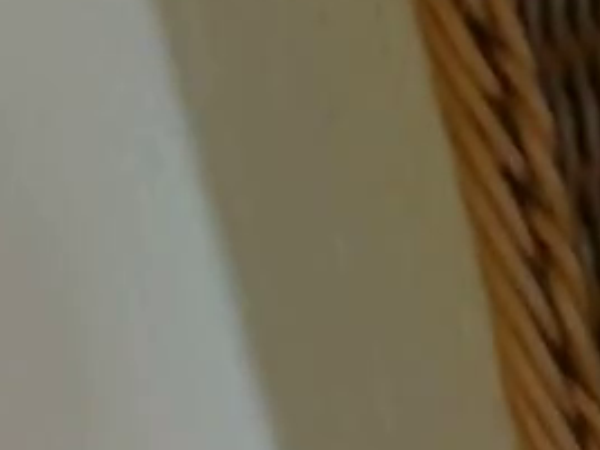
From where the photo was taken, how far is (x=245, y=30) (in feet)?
0.841

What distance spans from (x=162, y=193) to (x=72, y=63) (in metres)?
0.027

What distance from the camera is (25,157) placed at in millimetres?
247

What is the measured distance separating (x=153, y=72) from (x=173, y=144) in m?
0.013

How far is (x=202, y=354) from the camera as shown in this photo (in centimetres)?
25.5

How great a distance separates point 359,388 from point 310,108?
0.178 feet

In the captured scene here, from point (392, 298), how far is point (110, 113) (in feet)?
0.205

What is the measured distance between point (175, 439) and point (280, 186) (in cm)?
5.0

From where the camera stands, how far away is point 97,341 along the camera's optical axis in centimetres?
25.0

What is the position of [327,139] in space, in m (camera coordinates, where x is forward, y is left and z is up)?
(0.260, -0.005, 0.016)

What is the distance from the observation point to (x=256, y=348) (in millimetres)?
258

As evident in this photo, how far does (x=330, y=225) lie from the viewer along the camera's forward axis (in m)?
0.261

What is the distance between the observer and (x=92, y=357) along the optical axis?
25.0cm

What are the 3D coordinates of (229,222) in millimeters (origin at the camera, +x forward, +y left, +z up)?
(256, 13, 0)

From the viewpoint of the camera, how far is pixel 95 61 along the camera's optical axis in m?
0.250

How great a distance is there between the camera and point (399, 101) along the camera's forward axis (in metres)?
0.263

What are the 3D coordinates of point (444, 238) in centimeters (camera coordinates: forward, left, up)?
(26.6, -2.8, -0.3)

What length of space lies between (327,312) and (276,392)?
18mm
